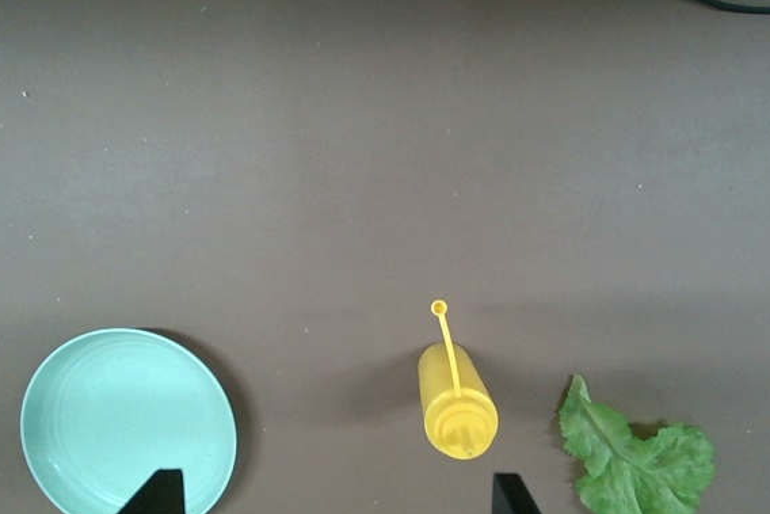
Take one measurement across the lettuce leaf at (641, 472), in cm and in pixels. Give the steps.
Real span ≈ 13.2 cm
Endpoints: (563, 439), (700, 498)
Apparent span = √((700 − 563)² + (498 − 439)²) = 149 px
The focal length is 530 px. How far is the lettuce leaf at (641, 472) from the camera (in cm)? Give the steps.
Distance from the camera = focal length × real span ÷ apparent span = 530 × 13.2 ÷ 149 = 47.0 cm
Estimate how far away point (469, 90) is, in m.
0.444
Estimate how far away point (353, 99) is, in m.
0.449
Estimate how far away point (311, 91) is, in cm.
45.0
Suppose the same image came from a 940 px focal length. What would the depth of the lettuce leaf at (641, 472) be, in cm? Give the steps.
Distance from the camera = focal length × real span ÷ apparent span = 940 × 13.2 ÷ 149 = 83.3 cm
